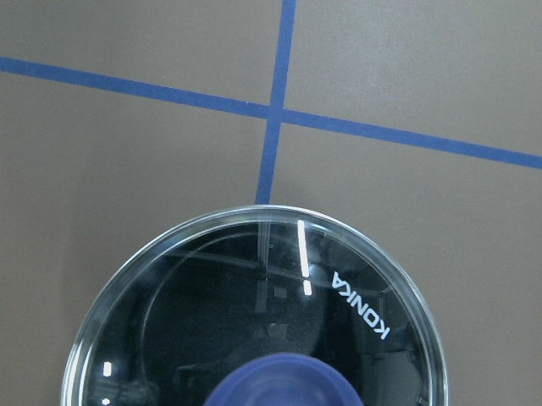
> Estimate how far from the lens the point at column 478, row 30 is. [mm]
308 millimetres.
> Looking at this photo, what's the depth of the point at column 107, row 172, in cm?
26.4 centimetres.
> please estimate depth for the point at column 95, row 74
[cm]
26.9 centimetres.
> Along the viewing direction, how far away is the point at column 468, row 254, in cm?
29.1 centimetres.
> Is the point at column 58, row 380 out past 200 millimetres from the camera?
Yes.
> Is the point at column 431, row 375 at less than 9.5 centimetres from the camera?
No.
